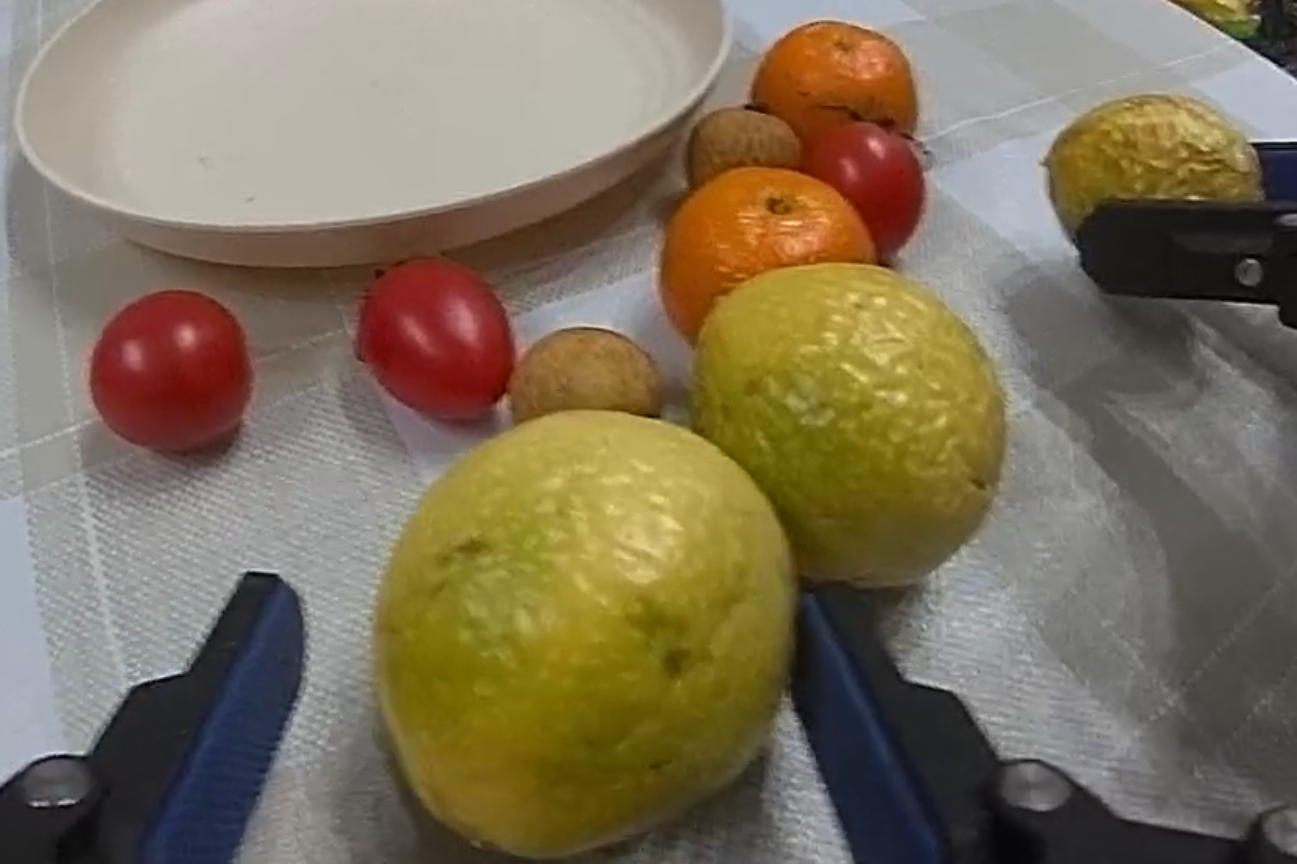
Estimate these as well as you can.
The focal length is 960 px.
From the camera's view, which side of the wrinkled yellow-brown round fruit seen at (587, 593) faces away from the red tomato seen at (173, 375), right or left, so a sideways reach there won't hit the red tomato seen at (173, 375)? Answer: Right.
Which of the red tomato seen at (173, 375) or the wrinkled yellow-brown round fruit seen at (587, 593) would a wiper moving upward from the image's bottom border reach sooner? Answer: The wrinkled yellow-brown round fruit.
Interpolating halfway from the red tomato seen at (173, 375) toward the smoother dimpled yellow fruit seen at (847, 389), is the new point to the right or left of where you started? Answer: Right.
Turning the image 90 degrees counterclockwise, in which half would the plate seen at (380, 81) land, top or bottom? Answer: Bottom.
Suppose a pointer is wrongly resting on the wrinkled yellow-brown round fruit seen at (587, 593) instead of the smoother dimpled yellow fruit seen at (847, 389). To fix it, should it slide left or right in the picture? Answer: Right.
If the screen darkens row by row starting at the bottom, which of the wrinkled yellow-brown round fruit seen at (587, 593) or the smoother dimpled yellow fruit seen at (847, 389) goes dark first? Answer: The wrinkled yellow-brown round fruit.
